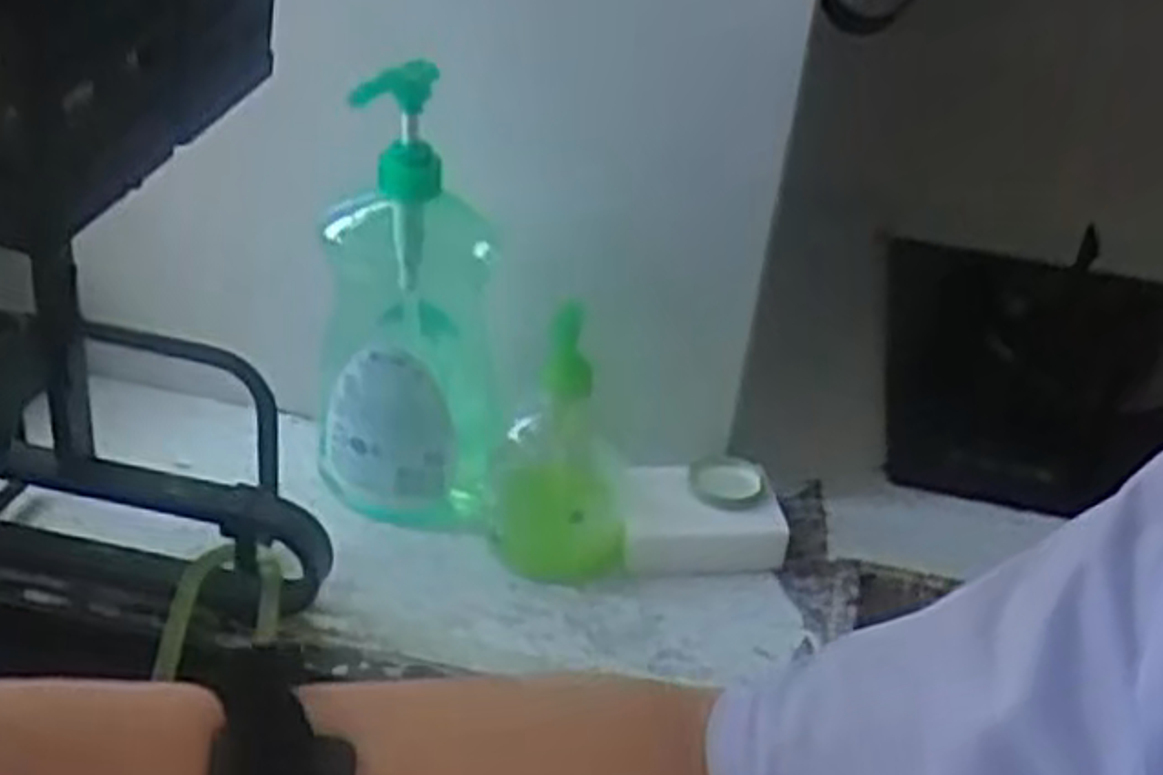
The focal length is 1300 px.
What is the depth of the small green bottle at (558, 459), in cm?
78.2
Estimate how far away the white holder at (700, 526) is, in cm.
83.0
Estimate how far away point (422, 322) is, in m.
0.732
